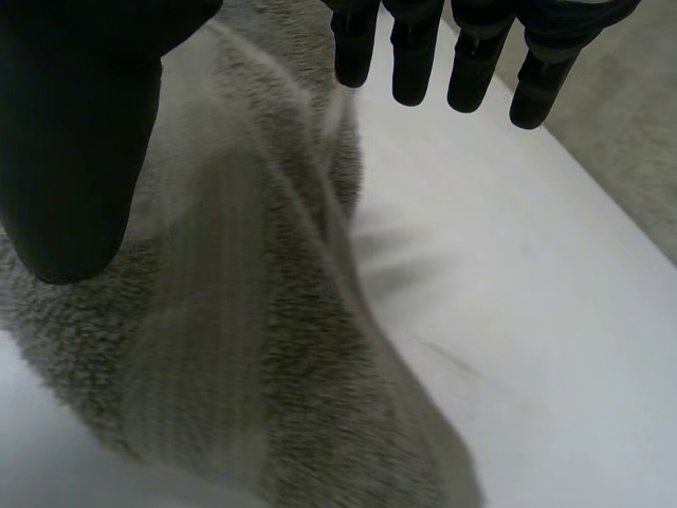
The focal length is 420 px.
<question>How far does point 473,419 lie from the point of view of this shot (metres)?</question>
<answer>Its depth is about 0.209 metres.</answer>
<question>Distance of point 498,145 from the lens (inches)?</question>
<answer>Roughly 18.7 inches from the viewpoint.</answer>
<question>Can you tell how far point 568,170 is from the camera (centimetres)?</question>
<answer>The depth is 56.2 centimetres.</answer>
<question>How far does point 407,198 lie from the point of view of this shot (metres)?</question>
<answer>It's 0.304 metres away.</answer>
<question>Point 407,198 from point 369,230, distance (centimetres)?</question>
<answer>About 5.8 centimetres apart.</answer>
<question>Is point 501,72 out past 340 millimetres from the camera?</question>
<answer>Yes.</answer>
